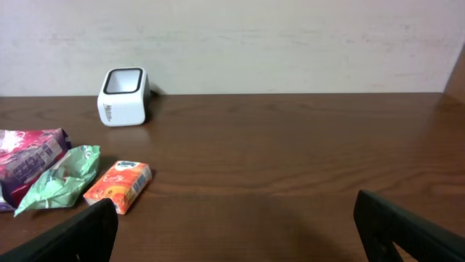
If you walked around to the far side and faced the camera, would the red-blue-white foil pack @ column 33, row 148 be on your right or left relative to the small orange tissue pack @ column 118, row 186?
(A) right
(B) left
A
Tallying items from right to left across the image, does the small orange tissue pack @ column 118, row 186 get tallied before the red-blue-white foil pack @ column 33, row 148?
(A) no
(B) yes
B
To move the packet @ column 54, row 193 toward the frame edge it is already nearest, should the wrist yaw right or left?
(A) left
(B) right
B
